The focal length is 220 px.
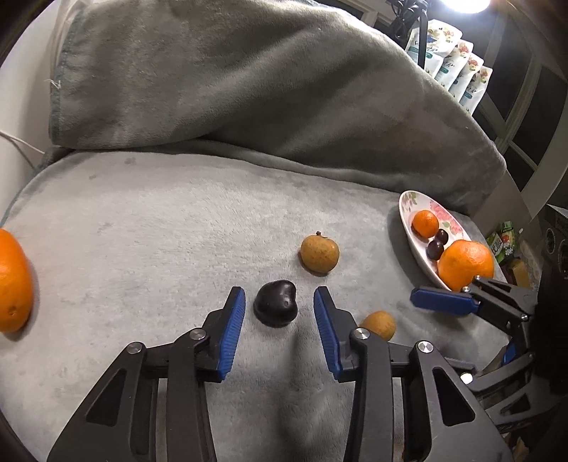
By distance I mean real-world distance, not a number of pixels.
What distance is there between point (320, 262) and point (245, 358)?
82mm

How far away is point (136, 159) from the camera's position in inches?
7.22

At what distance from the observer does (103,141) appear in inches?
6.59

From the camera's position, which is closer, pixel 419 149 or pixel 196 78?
pixel 196 78

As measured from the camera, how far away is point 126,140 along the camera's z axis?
0.589 ft

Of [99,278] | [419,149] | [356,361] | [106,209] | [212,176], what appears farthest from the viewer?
[419,149]

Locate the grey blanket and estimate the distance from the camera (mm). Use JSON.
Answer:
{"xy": [141, 220], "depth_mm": 143}

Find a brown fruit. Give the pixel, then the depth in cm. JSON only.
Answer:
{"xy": [319, 253], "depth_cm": 15.2}

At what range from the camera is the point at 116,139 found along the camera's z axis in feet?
0.57

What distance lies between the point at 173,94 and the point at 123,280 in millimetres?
172

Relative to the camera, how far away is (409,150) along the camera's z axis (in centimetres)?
25.9

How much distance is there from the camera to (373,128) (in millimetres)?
224

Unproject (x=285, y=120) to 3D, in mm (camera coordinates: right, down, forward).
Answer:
(7, -130, 220)

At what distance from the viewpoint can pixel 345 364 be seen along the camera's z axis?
6.7 centimetres

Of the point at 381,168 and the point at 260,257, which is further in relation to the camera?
the point at 381,168

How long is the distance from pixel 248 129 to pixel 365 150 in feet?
0.49

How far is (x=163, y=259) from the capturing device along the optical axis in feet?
0.43

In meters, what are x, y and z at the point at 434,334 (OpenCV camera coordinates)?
(0.145, 0.092, 0.152)

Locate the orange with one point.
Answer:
[12,280]

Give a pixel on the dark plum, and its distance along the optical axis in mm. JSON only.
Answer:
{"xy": [276, 307], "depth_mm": 119}

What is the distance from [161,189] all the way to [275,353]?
15.9 centimetres
